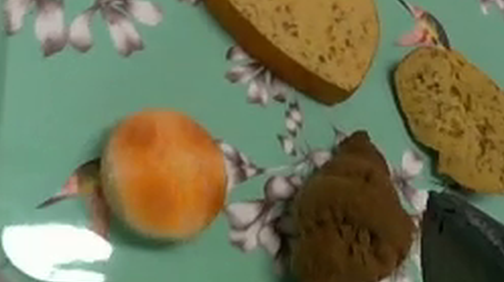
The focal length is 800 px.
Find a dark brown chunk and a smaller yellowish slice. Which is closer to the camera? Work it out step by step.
Dark brown chunk: pixel (346, 228), depth ≈ 41.5 cm
Smaller yellowish slice: pixel (468, 118), depth ≈ 50.8 cm
Comparison: 41.5 < 50.8
Closer to the camera: dark brown chunk
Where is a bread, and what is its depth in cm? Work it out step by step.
Position in the image: (163, 175)
Edges: (164, 110), (164, 240)
Span in pixels = 240 − 110 = 130 px
Actual span ≈ 6.4 cm
Distance = focal length × actual span / span in pixels = 800 × 6.4 / 130 = 39.4 cm
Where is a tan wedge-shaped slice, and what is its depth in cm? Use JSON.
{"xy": [295, 5], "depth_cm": 47.0}
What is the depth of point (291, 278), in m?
0.45
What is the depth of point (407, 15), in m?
0.55
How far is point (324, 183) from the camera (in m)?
0.42
